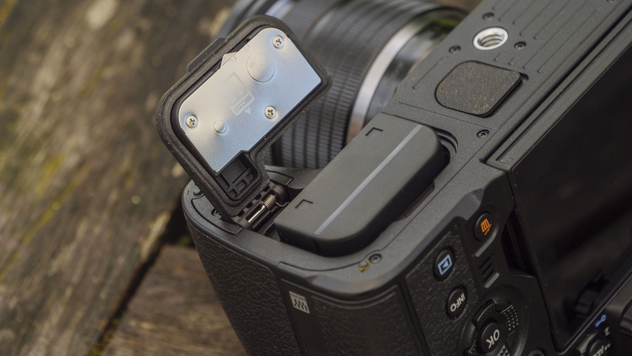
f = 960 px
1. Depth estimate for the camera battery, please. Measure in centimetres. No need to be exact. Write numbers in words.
Twenty-one centimetres
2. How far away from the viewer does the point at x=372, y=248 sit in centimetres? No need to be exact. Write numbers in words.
Twenty centimetres
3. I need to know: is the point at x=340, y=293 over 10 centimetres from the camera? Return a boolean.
True
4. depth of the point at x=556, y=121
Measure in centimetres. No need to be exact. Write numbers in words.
Twenty-one centimetres
